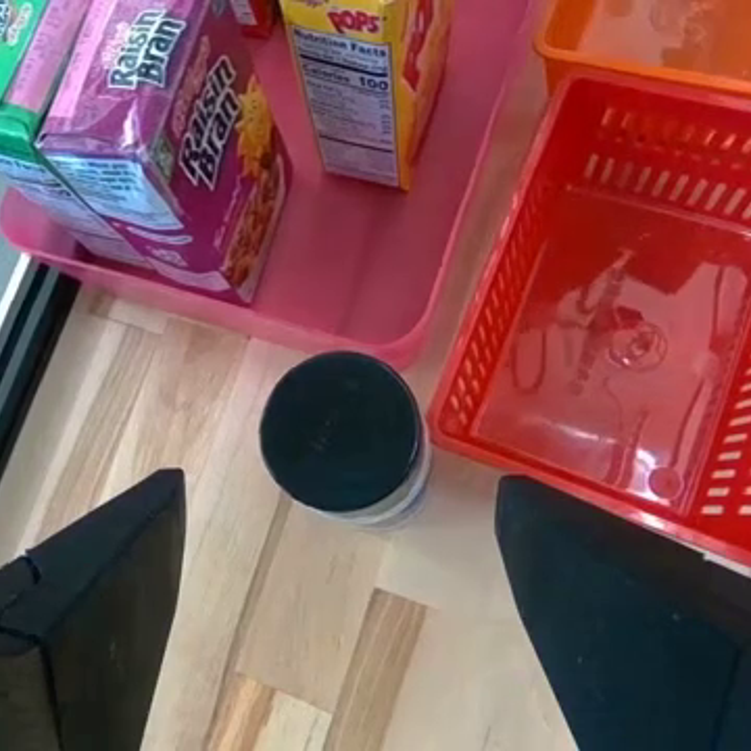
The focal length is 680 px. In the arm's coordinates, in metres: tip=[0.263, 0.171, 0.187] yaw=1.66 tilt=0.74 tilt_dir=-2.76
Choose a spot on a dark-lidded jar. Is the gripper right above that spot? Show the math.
Dark-lidded jar: pixel (341, 434)
Where the gripper would land: (424, 575)
Offset right in the picture ~ -0.011 m
Offset up in the picture ~ 0.030 m
Picture right, in the arm's axes = (cos(yaw), sin(yaw)) = (cos(1.66), sin(1.66)) = (-0.089, 0.996)
Picture up, in the arm's axes = (-sin(yaw), cos(yaw)) = (-0.996, -0.089)
Move = offset right * picture right + offset up * picture up = -0.011 * (-0.089, 0.996) + 0.030 * (-0.996, -0.089) = (-0.029, -0.014) m
Goal = tip + move = (0.263, 0.171) + (-0.029, -0.014) = (0.234, 0.157) m
Distance to move = sqrt((-0.029)**2 + (-0.014)**2) = 0.032 m
Lined up (within 0.02 m)? 0.032 >= 0.02, so no
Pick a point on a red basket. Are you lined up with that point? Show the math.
Red basket: pixel (672, 357)
Where the gripper would land: (424, 575)
Offset right in the picture ~ 0.106 m
Offset up in the picture ~ 0.082 m
Picture right, in the arm's axes = (cos(yaw), sin(yaw)) = (cos(1.66), sin(1.66)) = (-0.089, 0.996)
Picture up, in the arm's axes = (-sin(yaw), cos(yaw)) = (-0.996, -0.089)
Move = offset right * picture right + offset up * picture up = 0.106 * (-0.089, 0.996) + 0.082 * (-0.996, -0.089) = (-0.091, 0.098) m
Goal = tip + move = (0.263, 0.171) + (-0.091, 0.098) = (0.172, 0.269) m
Distance to move = sqrt((-0.091)**2 + 0.098**2) = 0.134 m
Lined up (within 0.02 m)? 0.134 >= 0.02, so no
